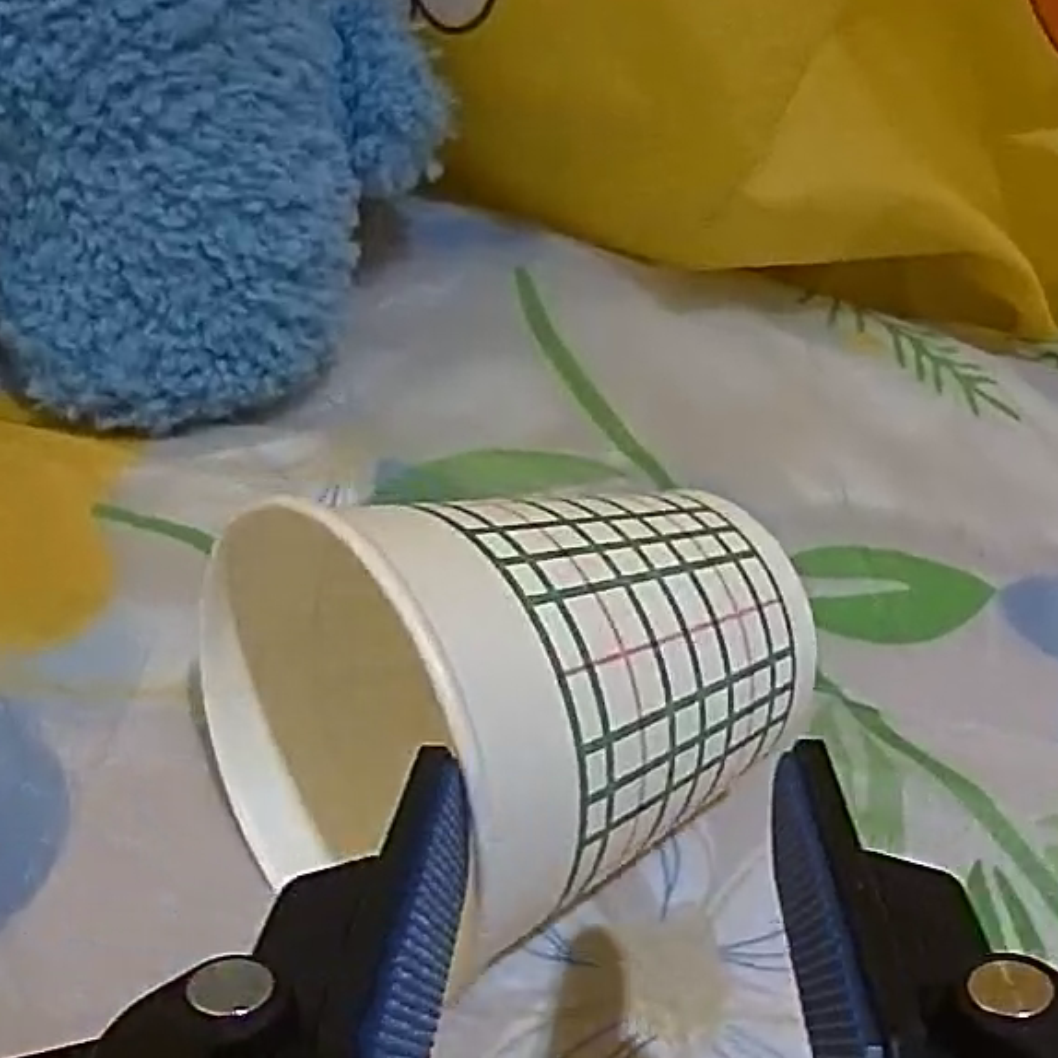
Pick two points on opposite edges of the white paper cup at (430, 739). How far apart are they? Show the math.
Physical span: about 9.0 cm
Edges: (208, 743), (796, 733)
Span in the image = sqrt((796 - 208)^2 + (743 - 733)^2) = 588 px
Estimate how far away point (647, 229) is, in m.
0.285
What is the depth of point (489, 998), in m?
0.156
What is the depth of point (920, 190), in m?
0.308
